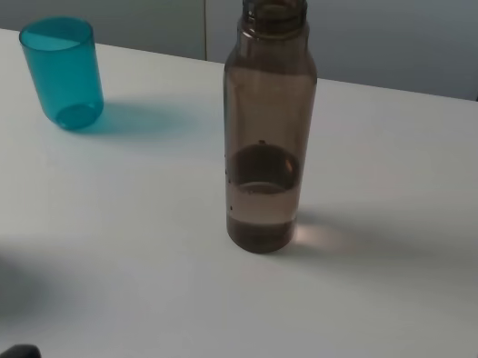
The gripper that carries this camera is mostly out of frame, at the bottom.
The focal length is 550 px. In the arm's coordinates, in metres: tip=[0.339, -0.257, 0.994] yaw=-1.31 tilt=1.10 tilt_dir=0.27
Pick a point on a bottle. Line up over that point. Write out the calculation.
Bottle: pixel (267, 128)
Spot straight below the gripper: below the image
Offset right in the image ≈ 0.021 m
Offset up in the image ≈ 0.233 m
Image right, in the arm's axes = (cos(yaw), sin(yaw)) = (cos(-1.31), sin(-1.31)) = (0.258, -0.966)
Image up, in the arm's axes = (-sin(yaw), cos(yaw)) = (0.966, 0.258)
Move = offset right * image right + offset up * image up = 0.021 * (0.258, -0.966) + 0.233 * (0.966, 0.258) = (0.230, 0.040) m
New position = tip + move = (0.339, -0.257) + (0.230, 0.040) = (0.569, -0.217) m
Length of the move = sqrt(0.230^2 + 0.040^2) = 0.233 m
Already lined up (within 0.02 m)? 0.233 >= 0.02, so no
